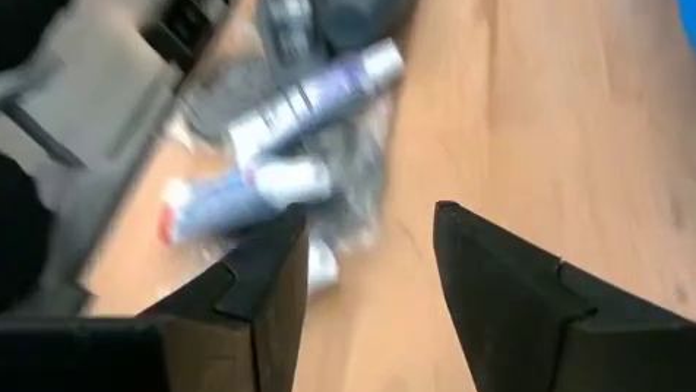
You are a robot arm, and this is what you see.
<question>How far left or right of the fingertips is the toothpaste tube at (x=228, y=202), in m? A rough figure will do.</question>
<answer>It comes to 0.06 meters to the left.</answer>
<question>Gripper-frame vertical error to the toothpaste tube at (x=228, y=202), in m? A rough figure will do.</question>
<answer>You'd move 0.05 meters down.</answer>
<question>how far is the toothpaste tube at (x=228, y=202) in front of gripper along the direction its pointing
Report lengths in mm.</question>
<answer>I'd say 101 millimeters.</answer>
